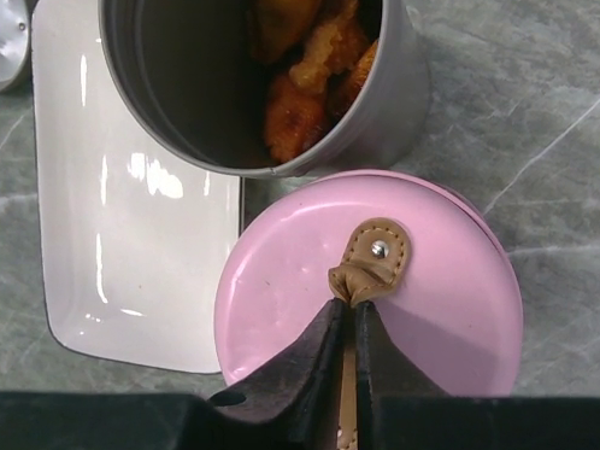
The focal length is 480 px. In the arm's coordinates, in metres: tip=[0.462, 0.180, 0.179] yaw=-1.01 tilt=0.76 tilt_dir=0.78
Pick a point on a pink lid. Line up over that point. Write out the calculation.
Pink lid: at (452, 315)
Where the gripper would land: (413, 247)
Gap right in the image ~ 0.031 m
Gap up in the image ~ -0.001 m
Image right, in the arm's axes = (cos(yaw), sin(yaw)) = (cos(-1.01), sin(-1.01)) = (0.532, -0.847)
Image up, in the arm's axes = (-sin(yaw), cos(yaw)) = (0.847, 0.532)
Move = gap right * image right + gap up * image up = 0.031 * (0.532, -0.847) + (-0.001) * (0.847, 0.532) = (0.016, -0.027) m
New position = tip + move = (0.462, 0.180) + (0.016, -0.027) = (0.478, 0.153) m
Length of the move = sqrt(0.016**2 + (-0.027)**2) = 0.031 m
Already lined up (within 0.02 m)? 0.031 >= 0.02, so no
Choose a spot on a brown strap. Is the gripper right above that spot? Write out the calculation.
Brown strap: at (377, 251)
Where the gripper would land: (413, 247)
Gap right in the image ~ 0.009 m, after correcting for the viewing angle (in raw pixels, the point is left of the landing spot)
Gap up in the image ~ 0.019 m
Image right, in the arm's axes = (cos(yaw), sin(yaw)) = (cos(-1.01), sin(-1.01)) = (0.532, -0.847)
Image up, in the arm's axes = (-sin(yaw), cos(yaw)) = (0.847, 0.532)
Move = gap right * image right + gap up * image up = 0.009 * (0.532, -0.847) + 0.019 * (0.847, 0.532) = (0.021, 0.002) m
New position = tip + move = (0.462, 0.180) + (0.021, 0.002) = (0.483, 0.182) m
Length of the move = sqrt(0.021**2 + 0.002**2) = 0.021 m
Lined up (within 0.02 m)? 0.021 >= 0.02, so no
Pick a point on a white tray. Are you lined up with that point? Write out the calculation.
White tray: at (142, 225)
Where the gripper would land: (413, 247)
Gap right in the image ~ -0.193 m
Gap up in the image ~ 0.013 m
Image right, in the arm's axes = (cos(yaw), sin(yaw)) = (cos(-1.01), sin(-1.01)) = (0.532, -0.847)
Image up, in the arm's axes = (-sin(yaw), cos(yaw)) = (0.847, 0.532)
Move = gap right * image right + gap up * image up = -0.193 * (0.532, -0.847) + 0.013 * (0.847, 0.532) = (-0.092, 0.170) m
New position = tip + move = (0.462, 0.180) + (-0.092, 0.170) = (0.370, 0.350) m
Length of the move = sqrt((-0.092)**2 + 0.170**2) = 0.193 m
Lined up (within 0.02 m)? 0.193 >= 0.02, so no
